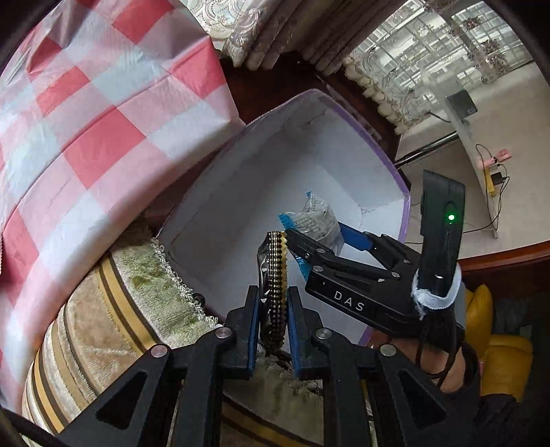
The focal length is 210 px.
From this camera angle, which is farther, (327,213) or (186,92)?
(327,213)

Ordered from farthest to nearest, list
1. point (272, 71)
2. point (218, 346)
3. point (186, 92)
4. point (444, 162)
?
point (272, 71) > point (444, 162) > point (186, 92) > point (218, 346)

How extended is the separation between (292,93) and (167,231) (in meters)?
1.348

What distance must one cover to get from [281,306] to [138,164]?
12.7 cm

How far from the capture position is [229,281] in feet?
0.851

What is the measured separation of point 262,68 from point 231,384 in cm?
128.8

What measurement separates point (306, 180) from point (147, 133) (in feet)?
0.893

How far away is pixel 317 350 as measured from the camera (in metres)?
0.072

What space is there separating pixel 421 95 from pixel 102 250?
1707 millimetres

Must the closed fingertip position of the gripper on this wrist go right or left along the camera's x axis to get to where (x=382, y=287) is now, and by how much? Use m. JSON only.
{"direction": "right", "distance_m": 0.071}

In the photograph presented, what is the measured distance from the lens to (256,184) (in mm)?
302

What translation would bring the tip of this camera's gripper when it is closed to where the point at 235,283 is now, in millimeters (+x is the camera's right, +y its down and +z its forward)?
(-45, 23, 132)

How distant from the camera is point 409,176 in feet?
4.238

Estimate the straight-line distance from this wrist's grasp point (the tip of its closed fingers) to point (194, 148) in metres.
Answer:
0.114

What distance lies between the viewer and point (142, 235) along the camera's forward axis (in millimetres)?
135

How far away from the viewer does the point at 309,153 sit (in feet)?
1.202

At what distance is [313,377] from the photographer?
0.210 ft

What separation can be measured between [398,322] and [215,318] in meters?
0.111

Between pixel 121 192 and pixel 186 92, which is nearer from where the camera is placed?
pixel 121 192

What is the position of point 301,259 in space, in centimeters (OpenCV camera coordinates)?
(2.5, 1.7, 16.9)

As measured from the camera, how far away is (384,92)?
1.097 meters

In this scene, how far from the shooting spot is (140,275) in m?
0.107

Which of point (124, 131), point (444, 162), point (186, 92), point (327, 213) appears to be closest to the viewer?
point (124, 131)

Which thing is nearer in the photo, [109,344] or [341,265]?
[109,344]

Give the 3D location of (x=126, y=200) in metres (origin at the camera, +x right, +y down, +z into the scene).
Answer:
(-0.091, -0.024, 0.109)

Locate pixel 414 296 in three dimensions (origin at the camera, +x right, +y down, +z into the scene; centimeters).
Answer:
(8.5, 3.5, 10.2)

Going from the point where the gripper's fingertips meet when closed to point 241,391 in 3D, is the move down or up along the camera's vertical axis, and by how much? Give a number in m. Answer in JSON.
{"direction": "down", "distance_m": 0.040}
